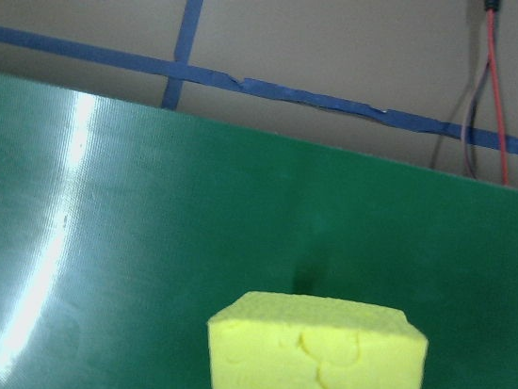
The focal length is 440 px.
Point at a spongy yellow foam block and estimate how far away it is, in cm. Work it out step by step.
Pixel: (315, 374)
Endpoints: (211, 372), (422, 372)
Size in the image = 422 - 211 = 211 px
Real size ~ 5.9 cm
Depth = focal length * real size / size in the image = 440 * 5.9 / 211 = 12.3 cm
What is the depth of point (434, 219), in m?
0.193
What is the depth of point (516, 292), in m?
0.193
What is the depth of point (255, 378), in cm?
12.4
